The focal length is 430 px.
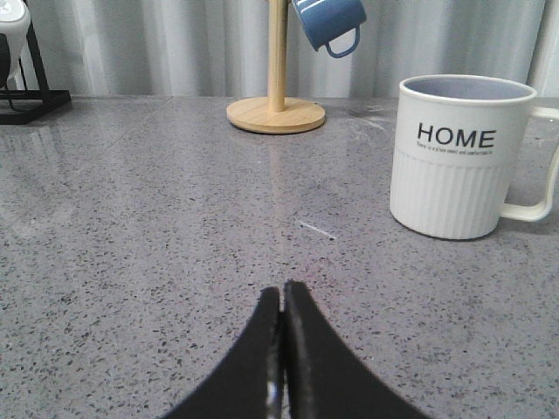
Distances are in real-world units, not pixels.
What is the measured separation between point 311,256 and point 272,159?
0.583 feet

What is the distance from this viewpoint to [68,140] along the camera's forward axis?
489mm

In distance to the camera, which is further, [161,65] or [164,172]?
[161,65]

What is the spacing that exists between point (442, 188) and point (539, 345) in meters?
0.11

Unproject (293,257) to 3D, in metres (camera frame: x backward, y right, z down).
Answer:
(-0.280, 0.011, 0.038)

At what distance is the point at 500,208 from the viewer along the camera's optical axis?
29.7 centimetres

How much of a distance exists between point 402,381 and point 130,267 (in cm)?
17.2

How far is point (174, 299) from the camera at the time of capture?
0.798 feet

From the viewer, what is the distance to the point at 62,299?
24.4cm

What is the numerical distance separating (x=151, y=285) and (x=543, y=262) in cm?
24.5

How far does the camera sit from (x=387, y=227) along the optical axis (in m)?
0.32

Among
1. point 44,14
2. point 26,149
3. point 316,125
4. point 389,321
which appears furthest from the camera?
point 44,14

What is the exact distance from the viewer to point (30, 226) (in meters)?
0.31

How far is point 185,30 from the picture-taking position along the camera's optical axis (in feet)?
2.19

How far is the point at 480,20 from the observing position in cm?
65.9

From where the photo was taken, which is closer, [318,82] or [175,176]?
[175,176]

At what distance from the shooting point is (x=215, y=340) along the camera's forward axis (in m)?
0.21

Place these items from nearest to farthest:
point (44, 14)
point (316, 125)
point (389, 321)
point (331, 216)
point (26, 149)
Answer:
point (389, 321) < point (331, 216) < point (26, 149) < point (316, 125) < point (44, 14)

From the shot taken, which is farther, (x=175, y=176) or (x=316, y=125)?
(x=316, y=125)

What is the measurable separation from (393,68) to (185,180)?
46.0cm

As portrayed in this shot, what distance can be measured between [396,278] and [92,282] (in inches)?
7.18

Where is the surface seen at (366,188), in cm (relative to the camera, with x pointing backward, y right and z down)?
(-37.5, 7.8, -0.9)

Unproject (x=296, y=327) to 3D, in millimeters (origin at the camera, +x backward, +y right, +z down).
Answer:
(-89, 4, 27)
